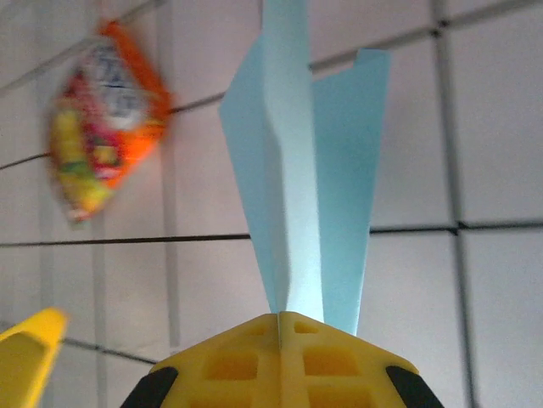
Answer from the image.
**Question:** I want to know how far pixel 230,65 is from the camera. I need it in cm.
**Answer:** about 23.6 centimeters

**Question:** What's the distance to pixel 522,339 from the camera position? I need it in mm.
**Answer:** about 147 millimeters

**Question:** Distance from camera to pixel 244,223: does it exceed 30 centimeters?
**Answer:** no

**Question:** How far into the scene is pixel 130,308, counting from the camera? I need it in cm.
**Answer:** about 29.0 centimeters

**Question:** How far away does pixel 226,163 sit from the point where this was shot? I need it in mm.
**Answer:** about 237 millimeters

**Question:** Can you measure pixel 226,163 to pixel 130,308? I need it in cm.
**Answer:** about 15.9 centimeters

